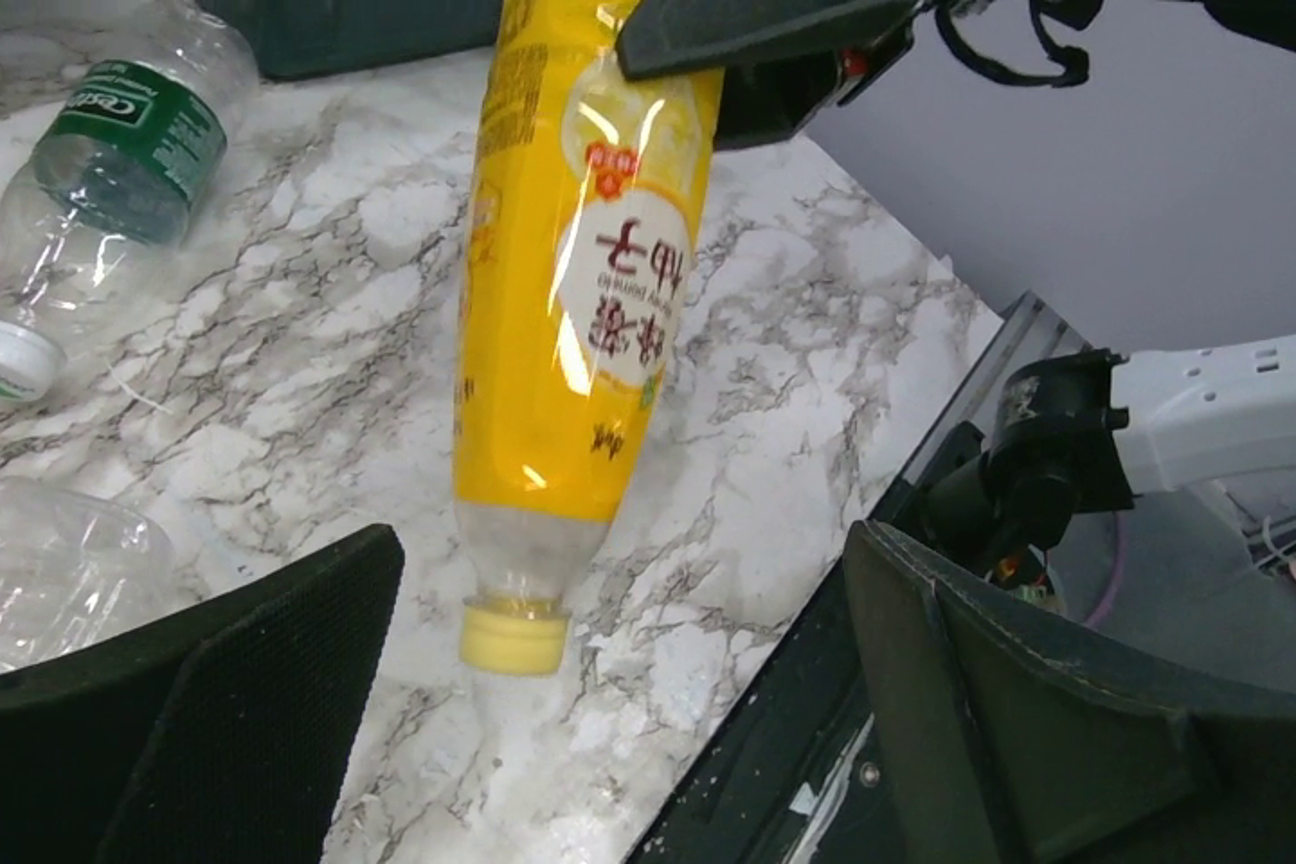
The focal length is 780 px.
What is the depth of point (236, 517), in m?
0.35
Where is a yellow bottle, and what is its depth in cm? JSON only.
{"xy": [591, 179], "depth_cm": 20.7}
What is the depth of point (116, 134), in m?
0.34
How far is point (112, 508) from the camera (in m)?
0.33
